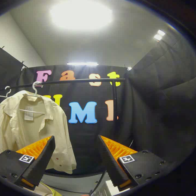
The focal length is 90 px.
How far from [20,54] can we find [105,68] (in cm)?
212.7

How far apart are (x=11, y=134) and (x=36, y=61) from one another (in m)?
2.849

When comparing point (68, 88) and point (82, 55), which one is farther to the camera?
point (82, 55)

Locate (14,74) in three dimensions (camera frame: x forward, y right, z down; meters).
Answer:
(0.862, -1.279, -0.457)

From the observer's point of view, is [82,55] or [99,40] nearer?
[99,40]

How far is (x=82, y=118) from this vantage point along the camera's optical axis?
1002mm

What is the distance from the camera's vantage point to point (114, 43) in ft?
6.693

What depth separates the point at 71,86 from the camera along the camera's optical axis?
1113 mm

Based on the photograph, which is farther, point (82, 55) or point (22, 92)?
point (82, 55)

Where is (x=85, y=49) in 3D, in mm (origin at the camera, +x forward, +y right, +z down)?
(2225, -293, -1642)

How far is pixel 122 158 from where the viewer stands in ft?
0.229

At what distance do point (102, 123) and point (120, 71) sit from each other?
0.915 metres

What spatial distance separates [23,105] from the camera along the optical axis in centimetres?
32.4

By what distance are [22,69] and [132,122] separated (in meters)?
1.956

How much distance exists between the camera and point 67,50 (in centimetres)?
216.6

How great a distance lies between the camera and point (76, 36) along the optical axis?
1.681m

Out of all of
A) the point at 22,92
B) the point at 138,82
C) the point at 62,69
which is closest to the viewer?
the point at 22,92

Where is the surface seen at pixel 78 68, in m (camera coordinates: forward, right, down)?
(1.250, -0.275, -0.511)

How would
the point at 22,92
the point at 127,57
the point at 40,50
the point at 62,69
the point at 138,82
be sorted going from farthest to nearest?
1. the point at 127,57
2. the point at 40,50
3. the point at 62,69
4. the point at 138,82
5. the point at 22,92

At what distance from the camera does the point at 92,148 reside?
91.2 centimetres

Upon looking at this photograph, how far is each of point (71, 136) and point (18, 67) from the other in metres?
1.510

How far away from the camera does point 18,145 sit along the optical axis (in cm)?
20.4

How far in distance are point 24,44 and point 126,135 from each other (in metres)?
3.158
